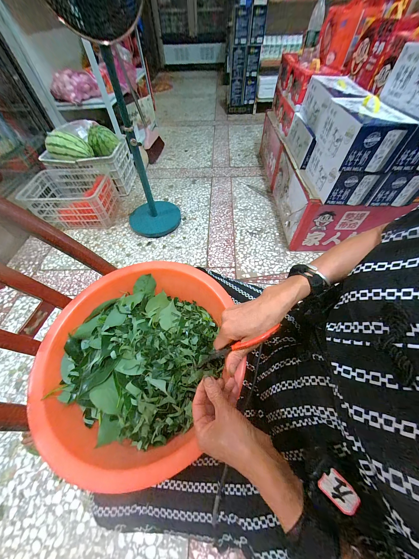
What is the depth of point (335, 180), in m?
0.774
